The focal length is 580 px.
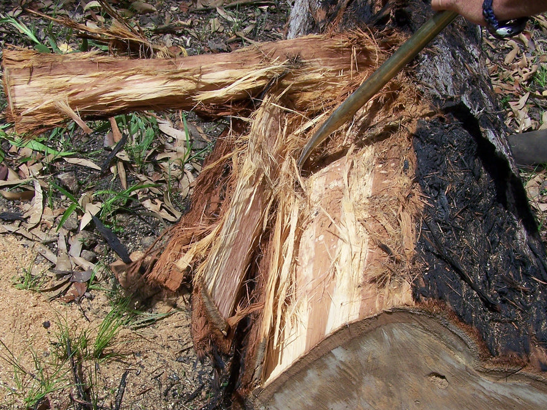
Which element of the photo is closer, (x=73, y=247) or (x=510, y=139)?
(x=73, y=247)

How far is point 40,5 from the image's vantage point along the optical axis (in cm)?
364

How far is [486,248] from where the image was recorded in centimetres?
165

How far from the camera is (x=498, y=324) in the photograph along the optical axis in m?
1.48

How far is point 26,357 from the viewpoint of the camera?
219 centimetres

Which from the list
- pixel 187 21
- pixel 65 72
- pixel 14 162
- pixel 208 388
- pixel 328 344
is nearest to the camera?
pixel 328 344

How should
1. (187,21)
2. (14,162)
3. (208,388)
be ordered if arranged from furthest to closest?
(187,21) → (14,162) → (208,388)

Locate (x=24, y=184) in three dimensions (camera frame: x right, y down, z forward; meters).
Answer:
(-1.18, -0.09, 2.78)

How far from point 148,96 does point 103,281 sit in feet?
3.24

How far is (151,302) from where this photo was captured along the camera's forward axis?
2.48 metres

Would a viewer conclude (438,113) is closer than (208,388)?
Yes

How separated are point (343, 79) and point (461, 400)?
3.77ft

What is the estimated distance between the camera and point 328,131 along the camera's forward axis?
1.90 meters

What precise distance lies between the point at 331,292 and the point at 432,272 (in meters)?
0.27

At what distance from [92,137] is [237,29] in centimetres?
131

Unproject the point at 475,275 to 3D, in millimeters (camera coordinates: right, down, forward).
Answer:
(544, 192, 1547)

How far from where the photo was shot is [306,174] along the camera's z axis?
195 cm

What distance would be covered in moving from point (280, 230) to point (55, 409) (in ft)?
3.60

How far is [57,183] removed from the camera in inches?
111

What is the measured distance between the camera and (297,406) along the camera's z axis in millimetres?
1584

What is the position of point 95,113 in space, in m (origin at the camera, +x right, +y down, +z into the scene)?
(-0.57, -0.29, 1.88)

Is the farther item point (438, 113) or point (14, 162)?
point (14, 162)

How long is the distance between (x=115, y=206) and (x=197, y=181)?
0.76m
